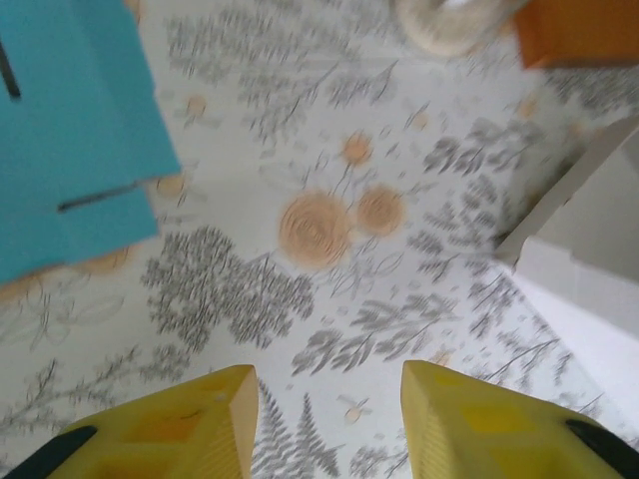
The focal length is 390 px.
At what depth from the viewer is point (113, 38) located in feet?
0.572

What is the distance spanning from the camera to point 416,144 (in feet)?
0.788

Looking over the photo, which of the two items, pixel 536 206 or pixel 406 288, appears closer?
pixel 406 288

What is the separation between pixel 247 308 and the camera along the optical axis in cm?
19.9

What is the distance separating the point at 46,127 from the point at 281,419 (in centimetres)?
17.3

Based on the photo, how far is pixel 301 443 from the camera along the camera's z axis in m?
0.204

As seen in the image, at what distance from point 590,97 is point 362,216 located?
0.218m

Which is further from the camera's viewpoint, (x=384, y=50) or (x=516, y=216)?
(x=516, y=216)

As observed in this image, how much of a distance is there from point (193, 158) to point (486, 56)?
0.208m

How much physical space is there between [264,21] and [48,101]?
0.380 feet

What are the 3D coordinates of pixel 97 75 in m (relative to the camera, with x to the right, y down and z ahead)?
(-0.097, -0.071, 0.165)

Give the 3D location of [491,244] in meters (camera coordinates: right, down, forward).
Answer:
(0.111, 0.003, 0.255)

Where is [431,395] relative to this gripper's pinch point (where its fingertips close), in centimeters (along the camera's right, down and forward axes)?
(1.9, -0.5, -2.1)

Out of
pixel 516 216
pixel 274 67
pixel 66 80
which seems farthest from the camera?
pixel 516 216

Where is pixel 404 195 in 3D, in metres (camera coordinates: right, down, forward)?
(0.049, -0.027, 0.235)

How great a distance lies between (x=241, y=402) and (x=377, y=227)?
6.36 inches

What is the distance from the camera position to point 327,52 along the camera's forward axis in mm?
224

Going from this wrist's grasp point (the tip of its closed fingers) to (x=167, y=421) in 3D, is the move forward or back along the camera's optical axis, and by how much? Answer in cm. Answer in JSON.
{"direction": "back", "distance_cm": 2.1}

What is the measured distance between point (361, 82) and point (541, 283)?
6.15 inches

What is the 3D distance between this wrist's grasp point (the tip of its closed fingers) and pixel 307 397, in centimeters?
12.4

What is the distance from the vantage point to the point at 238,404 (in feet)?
0.251

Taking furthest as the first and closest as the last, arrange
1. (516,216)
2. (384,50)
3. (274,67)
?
(516,216) → (384,50) → (274,67)

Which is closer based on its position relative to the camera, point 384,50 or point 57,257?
point 57,257

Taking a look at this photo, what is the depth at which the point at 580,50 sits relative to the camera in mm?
270

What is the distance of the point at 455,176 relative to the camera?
249 millimetres

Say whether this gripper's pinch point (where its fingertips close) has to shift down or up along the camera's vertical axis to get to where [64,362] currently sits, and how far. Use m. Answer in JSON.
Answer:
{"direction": "down", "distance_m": 0.020}

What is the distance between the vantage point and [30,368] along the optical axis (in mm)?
167
